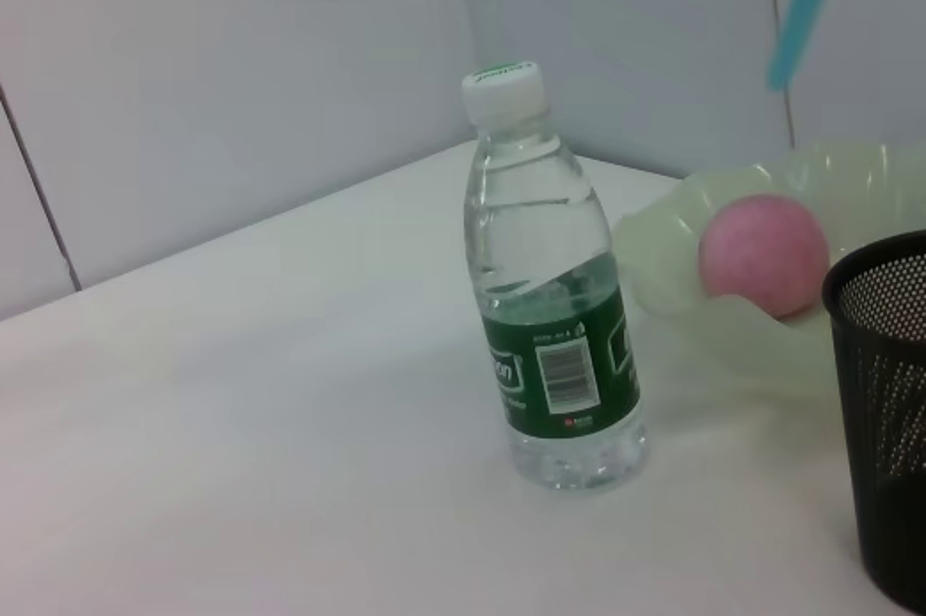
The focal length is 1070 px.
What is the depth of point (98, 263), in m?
0.845
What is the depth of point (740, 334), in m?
0.461
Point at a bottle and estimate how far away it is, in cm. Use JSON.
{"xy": [537, 229], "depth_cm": 41.9}
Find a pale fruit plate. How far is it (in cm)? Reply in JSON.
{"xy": [868, 190], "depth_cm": 58.4}
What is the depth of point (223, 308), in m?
0.738
